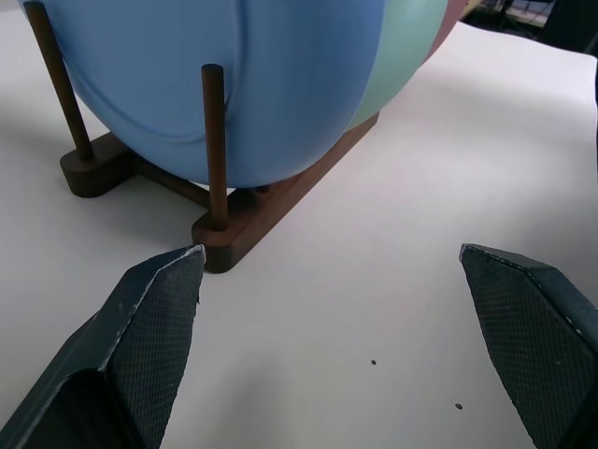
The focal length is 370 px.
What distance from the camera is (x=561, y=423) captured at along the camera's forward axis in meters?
0.064

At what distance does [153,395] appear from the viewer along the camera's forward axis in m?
0.068

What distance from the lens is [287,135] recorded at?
142 mm

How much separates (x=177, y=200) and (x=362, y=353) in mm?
134

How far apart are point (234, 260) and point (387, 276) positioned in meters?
0.078

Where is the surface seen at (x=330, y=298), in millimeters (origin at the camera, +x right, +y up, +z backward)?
(15, -35, -176)

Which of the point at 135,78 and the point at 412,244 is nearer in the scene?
the point at 135,78

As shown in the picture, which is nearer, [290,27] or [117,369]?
[117,369]

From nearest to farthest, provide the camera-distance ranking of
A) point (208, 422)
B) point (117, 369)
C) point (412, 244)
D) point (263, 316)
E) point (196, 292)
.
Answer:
1. point (117, 369)
2. point (196, 292)
3. point (208, 422)
4. point (263, 316)
5. point (412, 244)

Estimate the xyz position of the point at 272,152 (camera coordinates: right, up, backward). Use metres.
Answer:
(-0.011, 0.029, -0.150)

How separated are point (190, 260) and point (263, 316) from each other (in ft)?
0.271

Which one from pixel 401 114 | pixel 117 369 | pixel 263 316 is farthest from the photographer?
pixel 401 114

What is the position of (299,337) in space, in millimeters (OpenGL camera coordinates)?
(0, -48, -159)

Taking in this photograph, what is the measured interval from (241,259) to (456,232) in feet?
0.420

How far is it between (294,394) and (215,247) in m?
0.073

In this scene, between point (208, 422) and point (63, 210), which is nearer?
point (208, 422)

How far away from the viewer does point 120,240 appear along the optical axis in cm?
18.9

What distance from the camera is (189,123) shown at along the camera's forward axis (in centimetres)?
15.5

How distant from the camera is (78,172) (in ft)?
0.658

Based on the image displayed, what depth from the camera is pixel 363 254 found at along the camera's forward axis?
7.90 inches

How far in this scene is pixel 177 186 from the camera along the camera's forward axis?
0.692ft

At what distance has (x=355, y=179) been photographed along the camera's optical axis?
0.823 feet

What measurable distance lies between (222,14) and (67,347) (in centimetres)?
10.5
